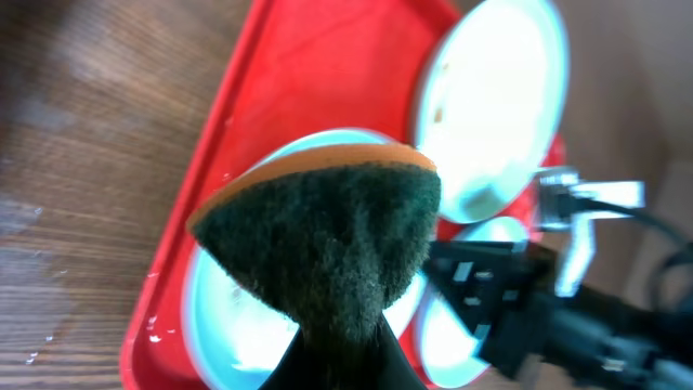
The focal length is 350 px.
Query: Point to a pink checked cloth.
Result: I don't see the pink checked cloth anywhere in the frame.
Query: At what distance from the camera does the point at (142, 182) appear?
Result: About 167 millimeters from the camera.
Query: What's the camera's distance to the sponge near (326, 232)?
Result: The depth is 74 millimeters.
